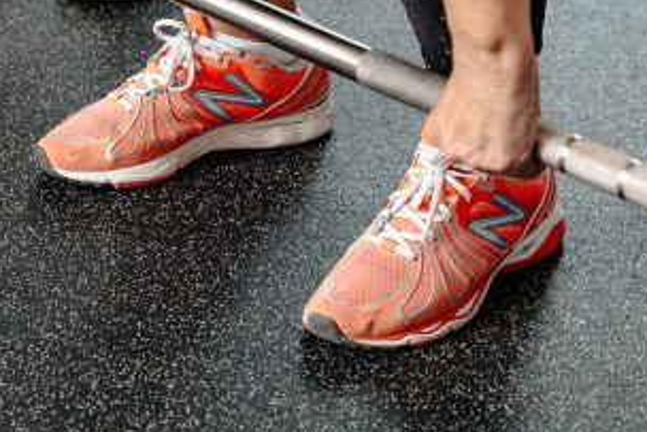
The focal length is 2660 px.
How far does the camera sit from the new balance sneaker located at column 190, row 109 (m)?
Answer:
2.2
